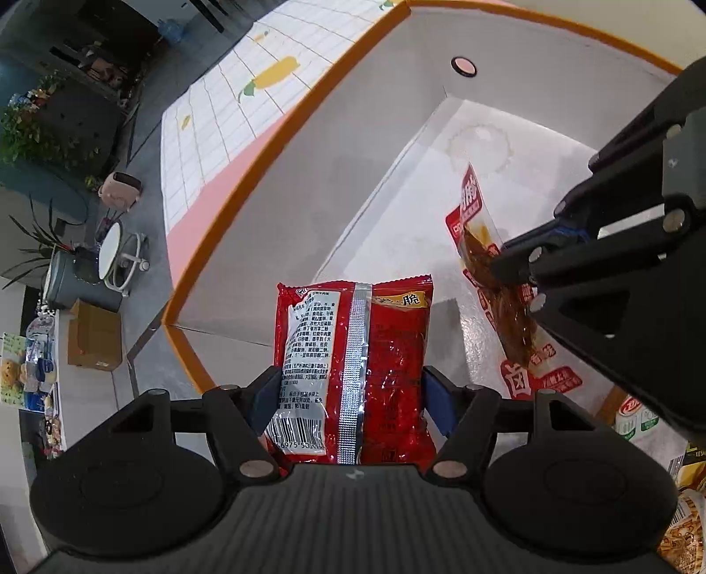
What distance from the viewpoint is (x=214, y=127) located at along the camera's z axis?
457 mm

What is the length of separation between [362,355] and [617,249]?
102 mm

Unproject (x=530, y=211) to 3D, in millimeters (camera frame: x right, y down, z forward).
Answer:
(126, -60, 208)

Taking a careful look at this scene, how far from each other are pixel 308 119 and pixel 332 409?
0.168 metres

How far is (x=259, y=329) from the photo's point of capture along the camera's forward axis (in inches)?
10.18

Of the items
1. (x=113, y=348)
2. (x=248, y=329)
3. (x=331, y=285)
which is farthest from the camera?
(x=113, y=348)

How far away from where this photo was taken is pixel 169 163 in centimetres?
51.1

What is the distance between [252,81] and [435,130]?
37.5 centimetres

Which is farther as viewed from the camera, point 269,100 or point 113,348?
point 113,348

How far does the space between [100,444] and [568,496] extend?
10.1cm

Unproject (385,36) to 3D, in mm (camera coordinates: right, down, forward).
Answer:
(22, -182, 179)

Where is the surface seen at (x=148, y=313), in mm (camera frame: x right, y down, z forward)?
(-828, 72, 1136)

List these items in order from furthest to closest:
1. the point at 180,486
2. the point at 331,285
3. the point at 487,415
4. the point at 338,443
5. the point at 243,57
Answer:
the point at 243,57 → the point at 331,285 → the point at 338,443 → the point at 487,415 → the point at 180,486

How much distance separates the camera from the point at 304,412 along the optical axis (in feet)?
0.414

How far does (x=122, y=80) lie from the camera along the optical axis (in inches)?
116.38

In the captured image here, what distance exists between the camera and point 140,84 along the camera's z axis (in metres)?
2.927

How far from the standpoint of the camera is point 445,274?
228 millimetres

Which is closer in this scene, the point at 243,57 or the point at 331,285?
the point at 331,285

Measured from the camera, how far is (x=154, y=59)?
10.214 ft

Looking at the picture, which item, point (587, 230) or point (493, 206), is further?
point (493, 206)

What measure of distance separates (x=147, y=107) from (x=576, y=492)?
342.4 cm

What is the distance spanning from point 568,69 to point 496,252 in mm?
145

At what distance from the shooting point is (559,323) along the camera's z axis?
70mm
